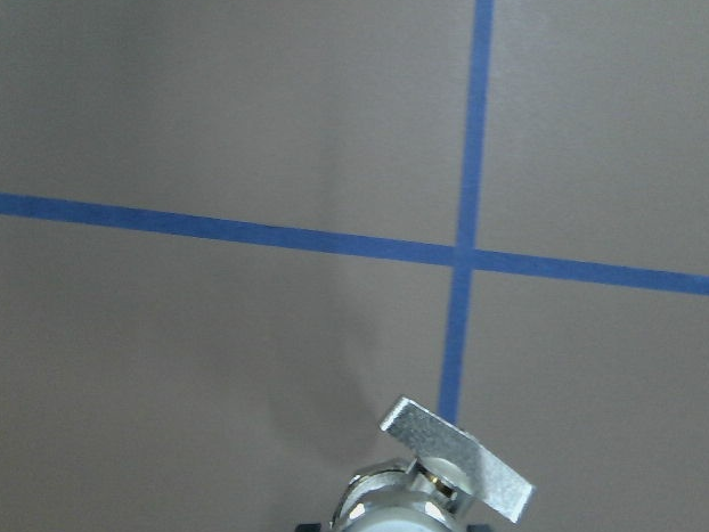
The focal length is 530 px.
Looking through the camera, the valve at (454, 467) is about 16.4 cm away.
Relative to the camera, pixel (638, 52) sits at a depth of 28.0 cm.
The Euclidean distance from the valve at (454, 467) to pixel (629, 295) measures 15.6 cm.
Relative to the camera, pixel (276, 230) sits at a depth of 25.2 cm.
